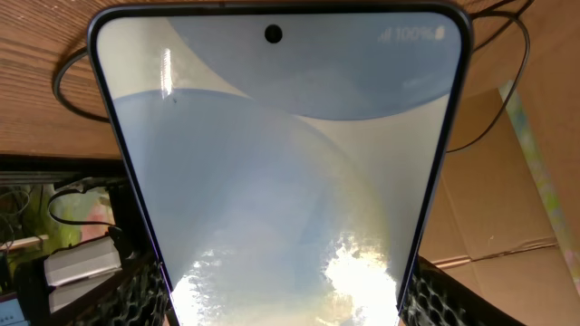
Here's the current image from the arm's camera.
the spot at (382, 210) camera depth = 7.8 cm.
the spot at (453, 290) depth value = 6.9 cm.
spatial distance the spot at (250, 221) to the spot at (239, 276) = 2.2 cm.
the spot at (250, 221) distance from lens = 8.1 cm.
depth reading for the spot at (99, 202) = 44.6 cm.
